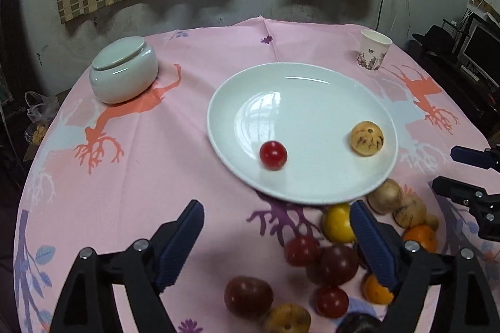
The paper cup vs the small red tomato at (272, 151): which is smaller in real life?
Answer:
The small red tomato.
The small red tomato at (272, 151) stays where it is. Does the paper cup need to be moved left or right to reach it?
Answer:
Left.
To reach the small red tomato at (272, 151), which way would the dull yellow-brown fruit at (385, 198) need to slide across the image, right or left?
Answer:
Left.
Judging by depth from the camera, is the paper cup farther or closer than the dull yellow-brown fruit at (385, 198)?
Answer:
Farther.
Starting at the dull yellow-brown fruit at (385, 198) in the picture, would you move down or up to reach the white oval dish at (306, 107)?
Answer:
Up.
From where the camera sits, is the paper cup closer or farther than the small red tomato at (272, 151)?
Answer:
Farther.
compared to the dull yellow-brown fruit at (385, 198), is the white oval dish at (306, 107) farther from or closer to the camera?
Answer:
Farther.
